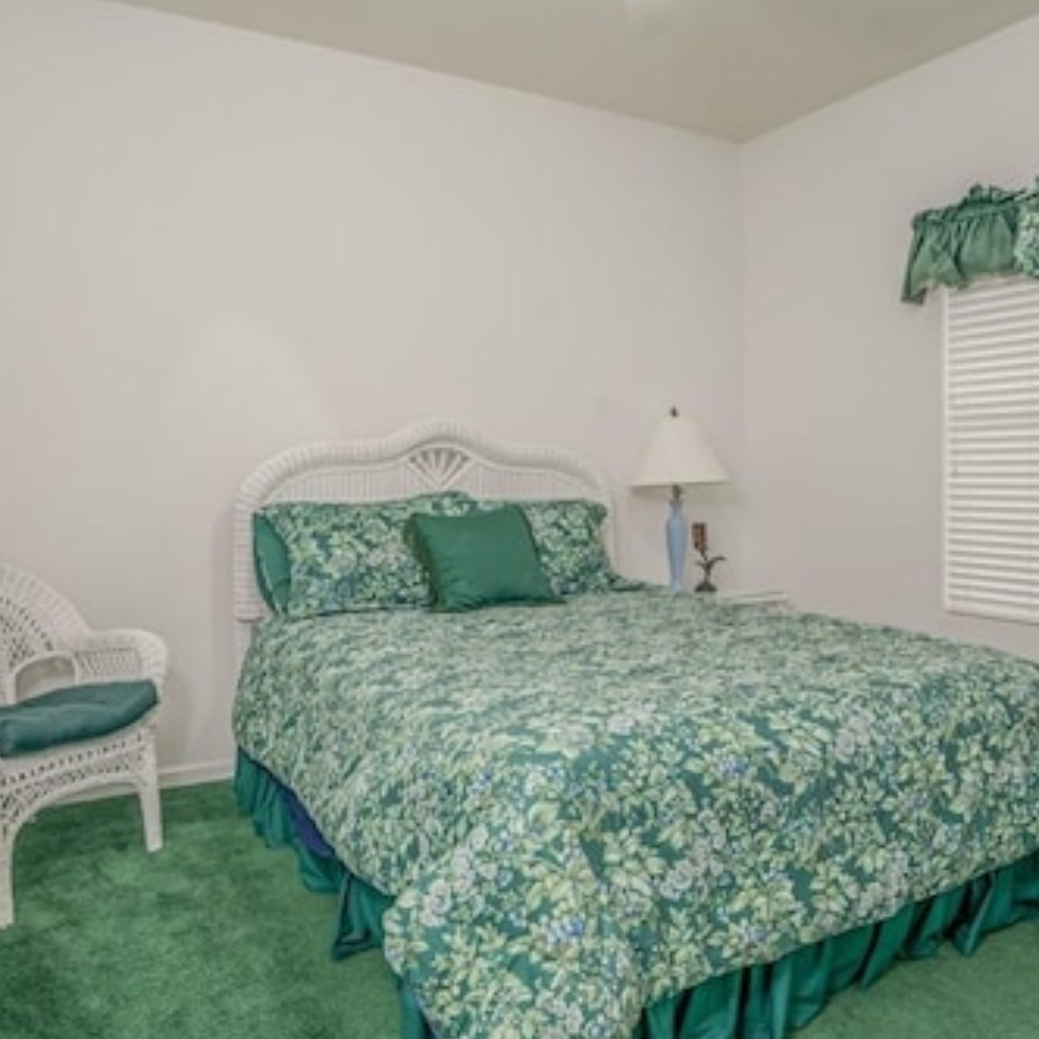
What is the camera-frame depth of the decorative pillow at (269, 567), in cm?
347.3
